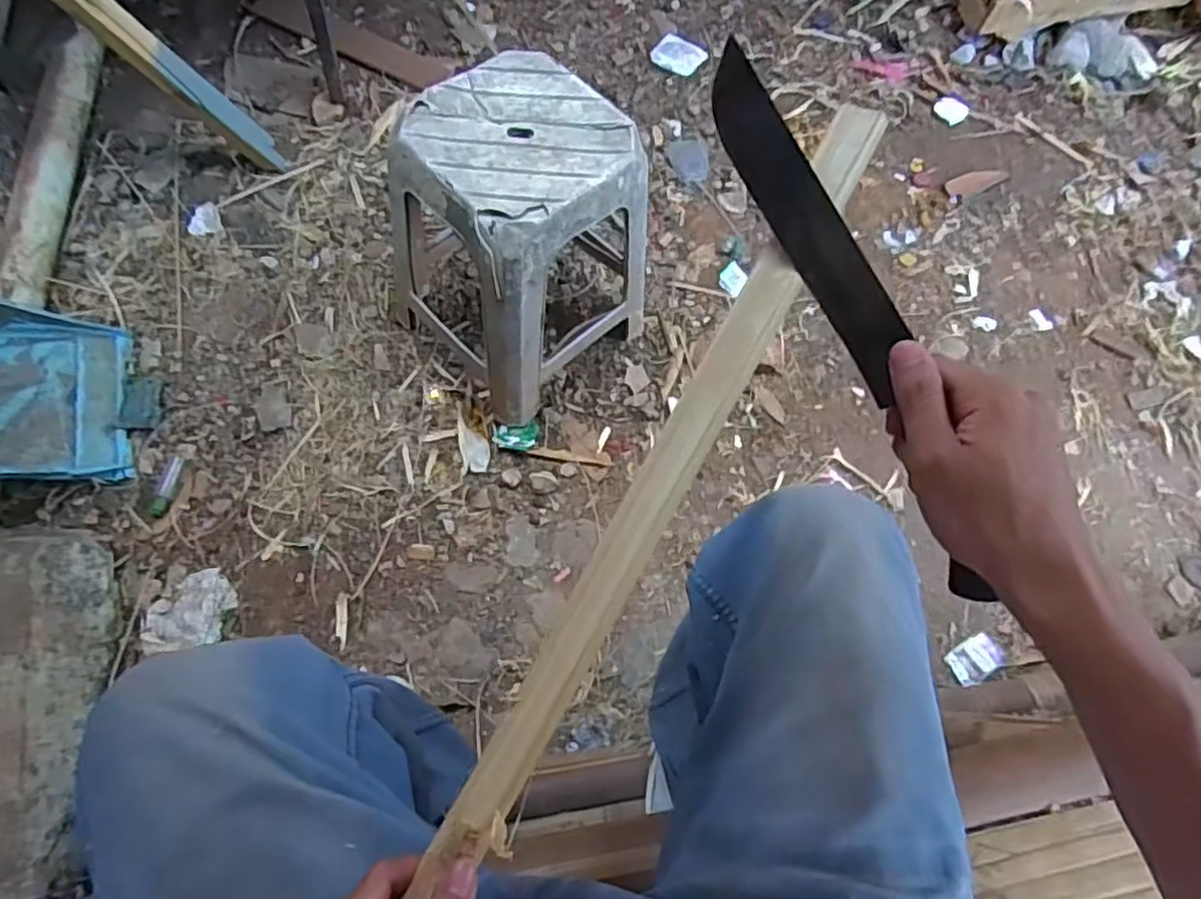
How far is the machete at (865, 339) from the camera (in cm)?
33.6
